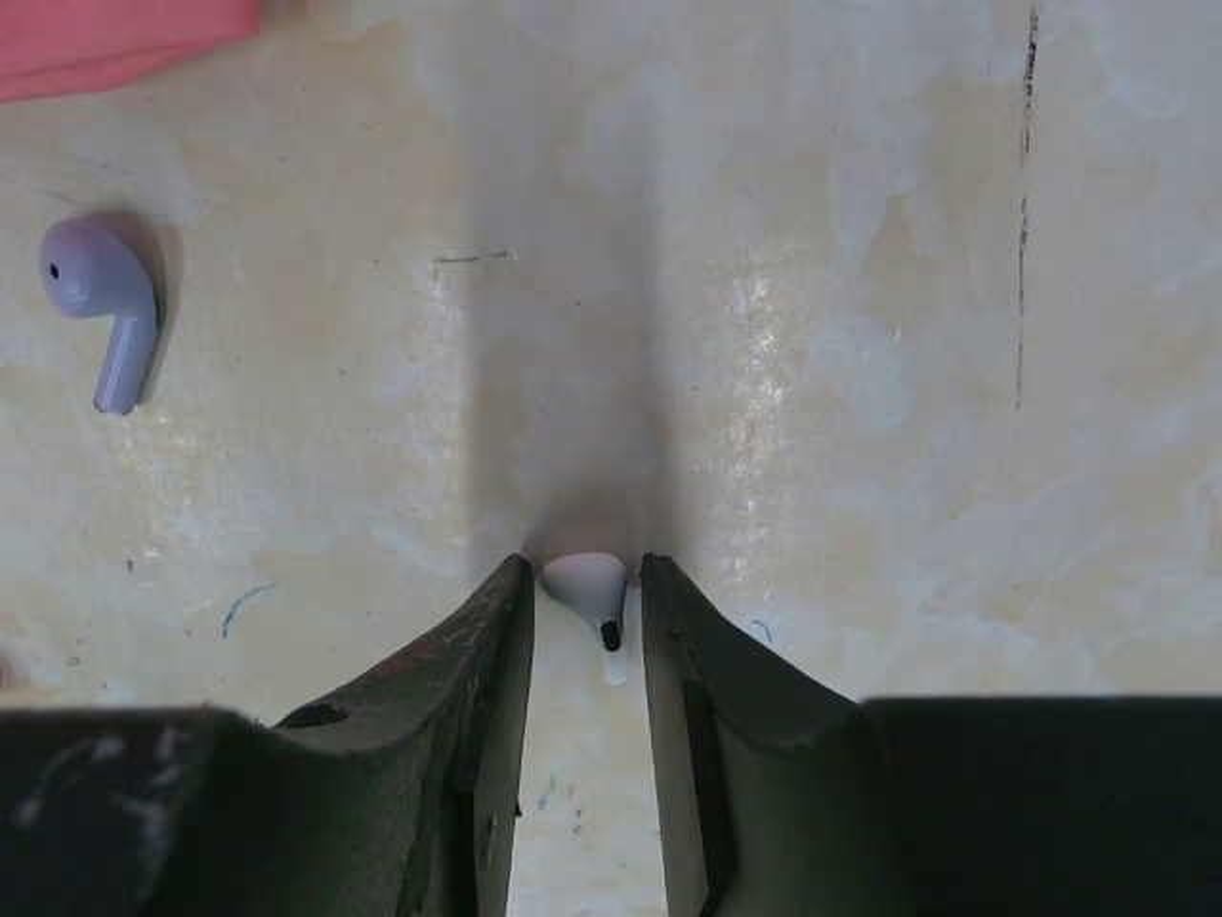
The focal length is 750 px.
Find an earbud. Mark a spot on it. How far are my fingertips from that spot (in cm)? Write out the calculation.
Where the fingertips would meet: pixel (592, 566), depth ≈ 14.9 cm
Earbud: pixel (96, 276), depth ≈ 11.7 cm
Ahead = object depth - fingertip depth = 11.7 - 14.9 = -3.2 cm
Right of the fingertips ≈ -7.8 cm
Down from the fingertips ≈ -5.0 cm
Distance = √(ahead² + right² + down²) = √((-3.2)² + (-7.8)² + (-5.0)²) = 9.8 cm
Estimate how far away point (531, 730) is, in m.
0.166
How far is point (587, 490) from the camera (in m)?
0.144
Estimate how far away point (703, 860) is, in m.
0.067
